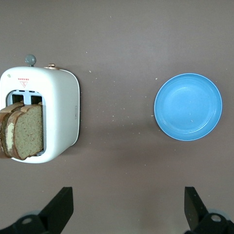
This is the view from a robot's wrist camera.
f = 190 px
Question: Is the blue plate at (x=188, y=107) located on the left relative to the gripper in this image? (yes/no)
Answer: no

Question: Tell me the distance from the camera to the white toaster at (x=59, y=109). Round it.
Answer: That's 43 cm.

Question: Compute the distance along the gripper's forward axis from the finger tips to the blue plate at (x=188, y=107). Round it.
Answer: Around 41 cm to go.

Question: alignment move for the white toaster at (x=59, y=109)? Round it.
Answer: The offset is 18 cm to the left and 6 cm up.

